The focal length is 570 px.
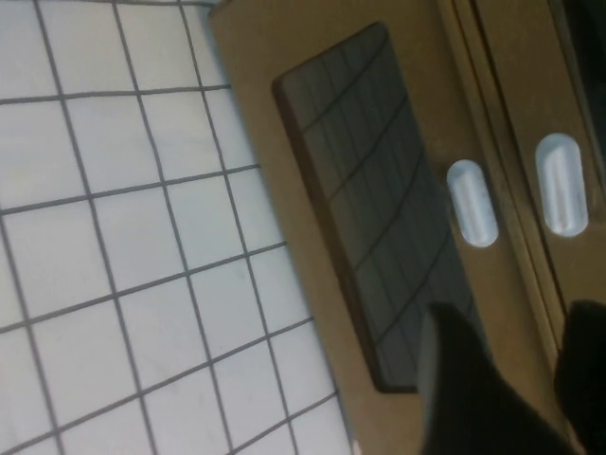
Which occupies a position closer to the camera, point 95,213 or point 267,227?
point 95,213

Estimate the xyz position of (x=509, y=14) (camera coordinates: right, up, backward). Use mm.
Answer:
(81, 83, -218)

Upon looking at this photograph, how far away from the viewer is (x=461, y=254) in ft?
0.874

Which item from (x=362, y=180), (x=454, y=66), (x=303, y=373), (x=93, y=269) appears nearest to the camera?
(x=454, y=66)

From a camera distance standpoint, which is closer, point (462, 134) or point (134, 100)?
point (462, 134)

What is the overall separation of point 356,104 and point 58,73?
5.76 inches

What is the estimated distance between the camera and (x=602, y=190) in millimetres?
215

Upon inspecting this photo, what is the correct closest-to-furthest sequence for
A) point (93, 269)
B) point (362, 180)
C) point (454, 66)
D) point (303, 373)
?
point (454, 66), point (93, 269), point (362, 180), point (303, 373)

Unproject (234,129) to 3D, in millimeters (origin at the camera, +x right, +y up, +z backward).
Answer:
(-36, 62, -340)

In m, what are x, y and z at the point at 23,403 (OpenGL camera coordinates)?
(-0.115, -0.072, -0.244)

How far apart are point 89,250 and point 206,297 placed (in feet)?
0.219

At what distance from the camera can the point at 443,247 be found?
0.907 ft

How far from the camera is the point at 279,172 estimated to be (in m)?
0.327

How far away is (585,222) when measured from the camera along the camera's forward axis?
220 mm

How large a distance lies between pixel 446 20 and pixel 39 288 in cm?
20.9

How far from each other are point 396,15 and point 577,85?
0.082 metres

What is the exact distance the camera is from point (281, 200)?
0.332 metres

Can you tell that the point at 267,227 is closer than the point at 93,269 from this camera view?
No

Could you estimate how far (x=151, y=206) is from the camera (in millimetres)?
298

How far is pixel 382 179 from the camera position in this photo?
29.2 centimetres

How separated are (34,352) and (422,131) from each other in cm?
19.7

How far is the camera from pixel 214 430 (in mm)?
299

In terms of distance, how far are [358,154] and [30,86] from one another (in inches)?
6.36
